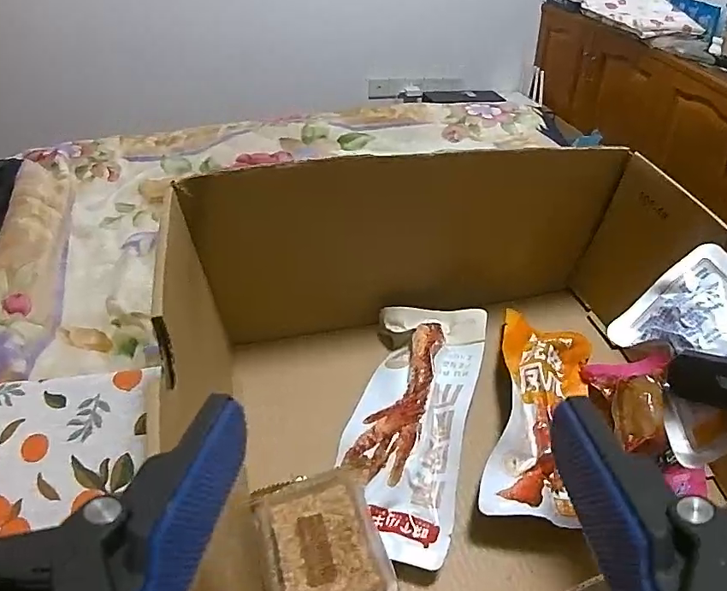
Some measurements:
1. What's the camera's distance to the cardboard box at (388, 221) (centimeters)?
approx. 31.6 centimeters
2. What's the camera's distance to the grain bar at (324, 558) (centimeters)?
approx. 20.9 centimeters
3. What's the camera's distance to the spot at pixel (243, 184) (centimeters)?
approx. 27.8 centimeters
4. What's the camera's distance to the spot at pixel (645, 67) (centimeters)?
approx. 147.8 centimeters
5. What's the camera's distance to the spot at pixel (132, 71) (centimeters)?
approx. 170.3 centimeters
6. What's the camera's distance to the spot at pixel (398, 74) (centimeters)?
approx. 202.9 centimeters
